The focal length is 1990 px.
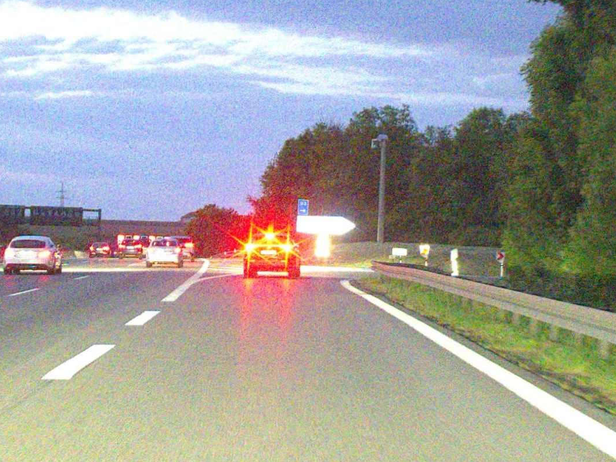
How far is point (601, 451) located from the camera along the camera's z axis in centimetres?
1366

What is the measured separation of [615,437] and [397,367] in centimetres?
768

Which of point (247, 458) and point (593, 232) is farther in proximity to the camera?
point (593, 232)

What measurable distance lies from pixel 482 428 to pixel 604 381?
5.67 m

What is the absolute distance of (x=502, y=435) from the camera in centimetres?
1479

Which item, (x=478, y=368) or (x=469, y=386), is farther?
(x=478, y=368)

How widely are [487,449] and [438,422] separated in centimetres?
193

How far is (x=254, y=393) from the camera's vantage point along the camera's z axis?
18.4 meters

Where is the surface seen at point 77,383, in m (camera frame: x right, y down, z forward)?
(-2.29, 1.50, 19.78)

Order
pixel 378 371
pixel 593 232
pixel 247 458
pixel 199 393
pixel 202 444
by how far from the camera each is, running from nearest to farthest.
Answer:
pixel 247 458 → pixel 202 444 → pixel 199 393 → pixel 378 371 → pixel 593 232

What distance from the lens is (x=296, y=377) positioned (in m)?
20.7

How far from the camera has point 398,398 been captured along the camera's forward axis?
713 inches

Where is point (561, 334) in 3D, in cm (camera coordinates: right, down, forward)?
(354, 144, 2777)

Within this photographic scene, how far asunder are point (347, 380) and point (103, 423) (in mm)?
5007

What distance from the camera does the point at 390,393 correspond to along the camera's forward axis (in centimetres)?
1852

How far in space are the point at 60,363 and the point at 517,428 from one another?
335 inches

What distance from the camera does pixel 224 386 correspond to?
19.2m

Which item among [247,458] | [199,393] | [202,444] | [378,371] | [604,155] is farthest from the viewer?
[604,155]

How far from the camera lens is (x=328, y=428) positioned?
15.2 meters

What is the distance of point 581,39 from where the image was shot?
1732 inches

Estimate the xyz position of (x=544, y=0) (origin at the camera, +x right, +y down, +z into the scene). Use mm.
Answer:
(5282, -5108, 44592)

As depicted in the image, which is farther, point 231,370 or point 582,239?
point 582,239

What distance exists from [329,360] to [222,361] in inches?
49.5
